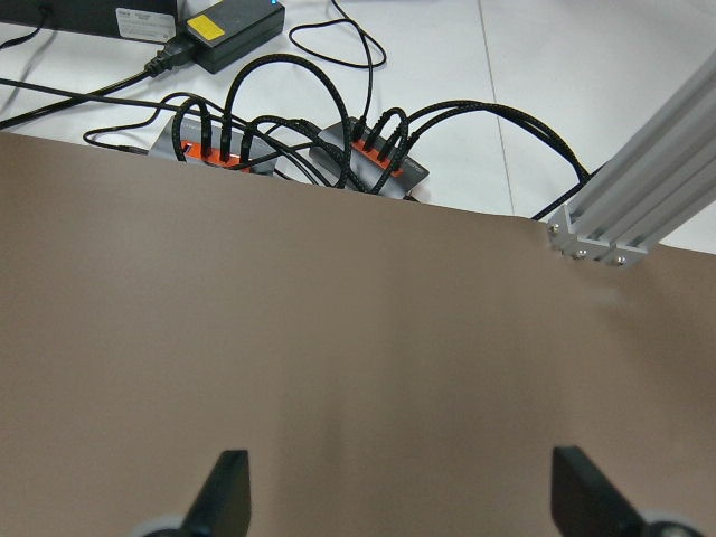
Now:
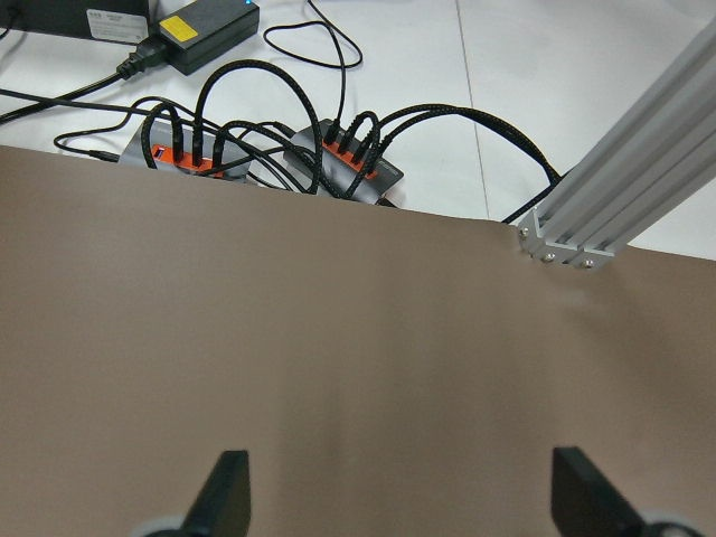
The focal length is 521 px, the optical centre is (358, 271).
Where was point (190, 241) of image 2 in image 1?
[219, 233]
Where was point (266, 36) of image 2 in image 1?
[291, 35]
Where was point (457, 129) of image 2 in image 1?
[483, 127]
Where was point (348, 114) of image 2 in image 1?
[373, 113]
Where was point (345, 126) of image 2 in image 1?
[370, 125]
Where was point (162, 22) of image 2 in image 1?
[190, 21]
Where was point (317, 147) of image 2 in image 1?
[345, 142]
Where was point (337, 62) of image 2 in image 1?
[362, 61]
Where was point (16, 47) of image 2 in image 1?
[46, 45]
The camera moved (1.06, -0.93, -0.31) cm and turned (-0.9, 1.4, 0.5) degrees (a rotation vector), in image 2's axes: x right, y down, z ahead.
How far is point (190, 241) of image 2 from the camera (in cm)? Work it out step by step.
Match in image 1: (219, 233)
Lens distortion: small
Corrected for the turn = (219, 233) rotated by (0.9, -1.4, -0.5) degrees = (205, 226)
Shift in x = 205 - 190 = 15 px
Pixels from centre = 205 - 358 = -153 px
Depth = (focal length × move right - pixels from centre × move ahead) / shift = (521 × 1.06 - (-153) × (-0.31)) / 15 = (552.26 - 47.43) / 15 = 504.83 / 15 = 33.7 cm
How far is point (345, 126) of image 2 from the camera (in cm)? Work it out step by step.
Match in image 1: (370, 125)
Lens distortion: small
Corrected for the turn = (370, 125) rotated by (0.9, -1.4, -0.5) degrees = (356, 116)
Shift in x = 356 - 345 = 11 px
Pixels from centre = 356 - 358 = -2 px
Depth = (focal length × move right - pixels from centre × move ahead) / shift = (521 × 1.06 - (-2) × (-0.31)) / 11 = (552.26 - 0.62) / 11 = 551.64 / 11 = 50.1 cm
